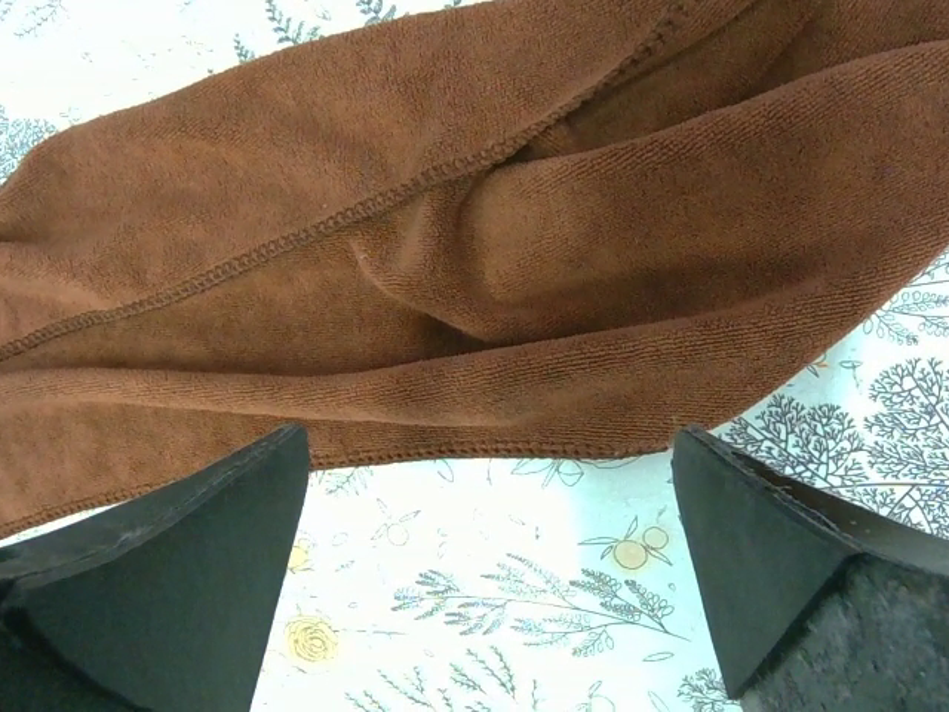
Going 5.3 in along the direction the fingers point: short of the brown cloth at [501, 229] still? No.
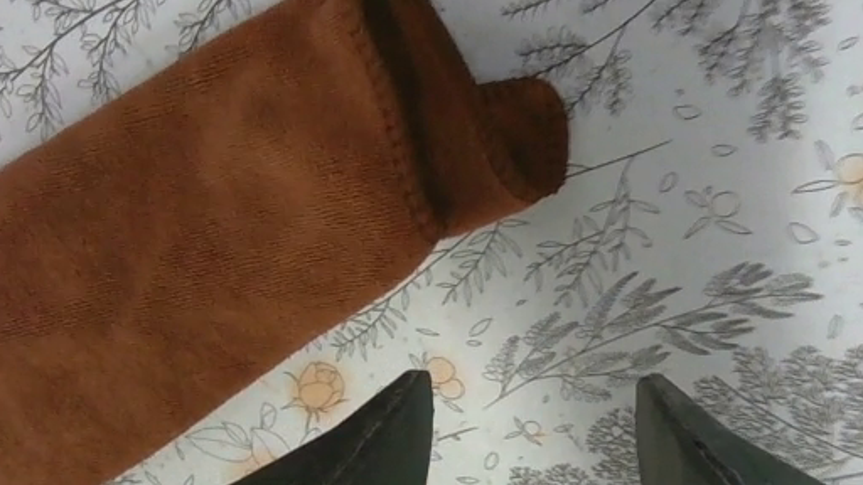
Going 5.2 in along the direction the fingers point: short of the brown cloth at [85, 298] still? No.
